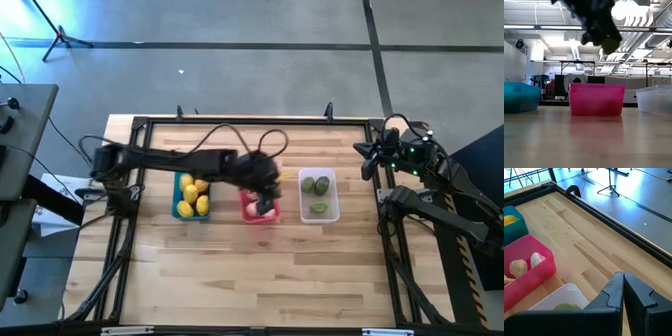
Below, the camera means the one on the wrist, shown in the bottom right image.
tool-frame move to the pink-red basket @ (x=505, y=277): left 271mm; down 133mm; forward 227mm
